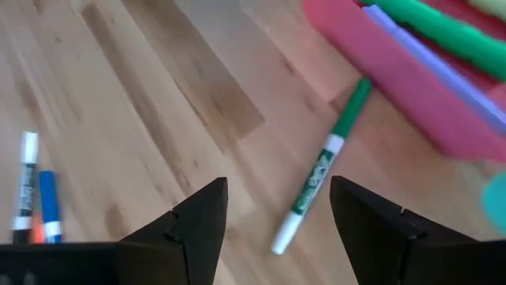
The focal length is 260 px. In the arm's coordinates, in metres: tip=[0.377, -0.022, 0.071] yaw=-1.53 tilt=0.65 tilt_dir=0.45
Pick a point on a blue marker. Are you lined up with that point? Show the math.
Blue marker: at (46, 175)
Going straight down, the gripper lands at: (304, 192)
Offset right in the image ≈ -0.229 m
Offset up in the image ≈ 0.016 m
Image right, in the arm's axes = (cos(yaw), sin(yaw)) = (cos(-1.53), sin(-1.53)) = (0.041, -0.999)
Image up, in the arm's axes = (-sin(yaw), cos(yaw)) = (0.999, 0.041)
Move = offset right · image right + offset up · image up = -0.229 · (0.041, -0.999) + 0.016 · (0.999, 0.041) = (0.007, 0.229) m
Goal = tip + move = (0.377, -0.022) + (0.007, 0.229) = (0.384, 0.207) m
Distance to move = √(0.007² + 0.229²) = 0.229 m
Lined up (within 0.02 m)? 0.229 ≥ 0.02, so no
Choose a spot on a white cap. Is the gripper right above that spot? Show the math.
White cap: at (294, 218)
Going straight down, the gripper lands at: (304, 192)
Offset right in the image ≈ -0.008 m
Offset up in the image ≈ -0.018 m
Image right, in the arm's axes = (cos(yaw), sin(yaw)) = (cos(-1.53), sin(-1.53)) = (0.041, -0.999)
Image up, in the arm's axes = (-sin(yaw), cos(yaw)) = (0.999, 0.041)
Move = offset right · image right + offset up · image up = -0.008 · (0.041, -0.999) + (-0.018) · (0.999, 0.041) = (-0.018, 0.007) m
Goal = tip + move = (0.377, -0.022) + (-0.018, 0.007) = (0.359, -0.015) m
Distance to move = √((-0.018)² + 0.007²) = 0.019 m
Lined up (within 0.02 m)? 0.019 < 0.02, so yes
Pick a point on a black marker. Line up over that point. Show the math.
Black marker: at (21, 225)
Going straight down, the gripper lands at: (304, 192)
Offset right in the image ≈ -0.245 m
Offset up in the image ≈ -0.027 m
Image right, in the arm's axes = (cos(yaw), sin(yaw)) = (cos(-1.53), sin(-1.53)) = (0.041, -0.999)
Image up, in the arm's axes = (-sin(yaw), cos(yaw)) = (0.999, 0.041)
Move = offset right · image right + offset up · image up = -0.245 · (0.041, -0.999) + (-0.027) · (0.999, 0.041) = (-0.037, 0.244) m
Goal = tip + move = (0.377, -0.022) + (-0.037, 0.244) = (0.340, 0.222) m
Distance to move = √((-0.037)² + 0.244²) = 0.247 m
Lined up before the move (within 0.02 m)? 0.247 ≥ 0.02, so no
